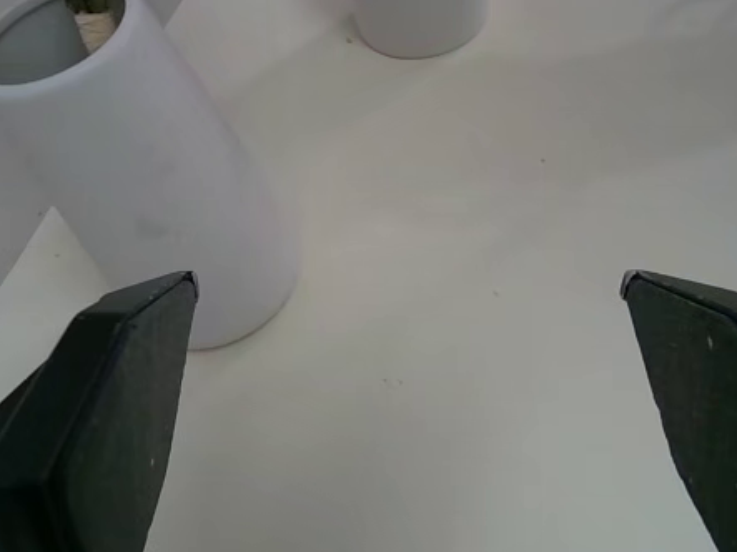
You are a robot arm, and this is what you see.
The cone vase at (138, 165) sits 20.7 centimetres from the camera.
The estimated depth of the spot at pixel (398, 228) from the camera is 30.4 centimetres.
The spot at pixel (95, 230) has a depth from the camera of 22.3 centimetres.
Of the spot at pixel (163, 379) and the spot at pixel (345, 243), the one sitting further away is the spot at pixel (345, 243).
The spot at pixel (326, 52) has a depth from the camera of 38.0 centimetres.
